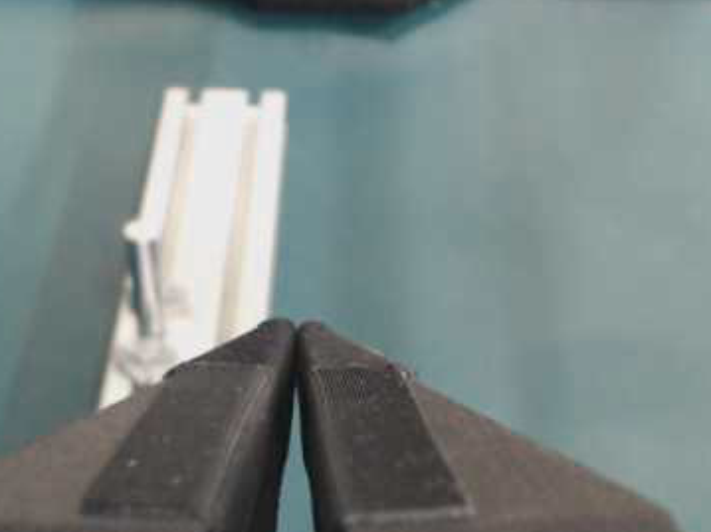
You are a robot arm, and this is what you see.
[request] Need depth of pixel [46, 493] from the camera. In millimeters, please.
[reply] It's about 93 millimeters away.
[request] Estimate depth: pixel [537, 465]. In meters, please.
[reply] 0.107 meters from the camera.
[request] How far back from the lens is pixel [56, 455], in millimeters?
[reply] It's 103 millimeters away.
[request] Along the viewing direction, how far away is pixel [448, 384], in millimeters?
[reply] 413 millimeters, roughly.
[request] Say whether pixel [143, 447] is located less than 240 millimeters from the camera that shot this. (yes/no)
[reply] Yes
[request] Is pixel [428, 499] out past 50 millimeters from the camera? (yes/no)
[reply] Yes
